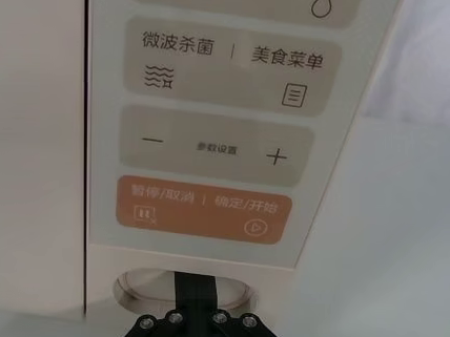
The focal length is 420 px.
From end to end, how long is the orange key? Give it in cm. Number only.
5.8
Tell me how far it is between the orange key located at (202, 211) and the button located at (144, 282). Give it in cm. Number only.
4.5
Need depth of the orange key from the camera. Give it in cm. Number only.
14.1
